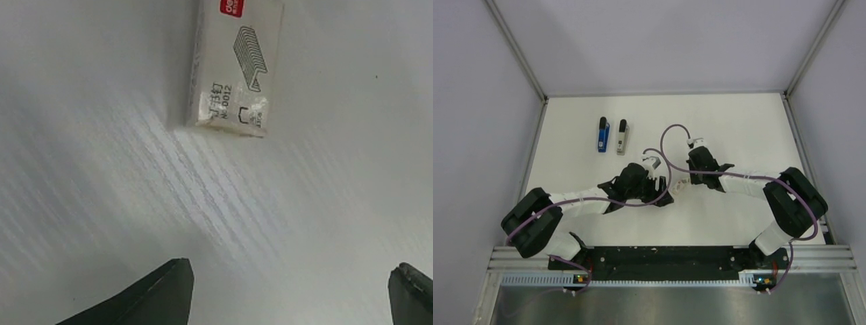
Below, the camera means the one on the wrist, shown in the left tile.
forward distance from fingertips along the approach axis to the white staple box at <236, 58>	7.4 cm.
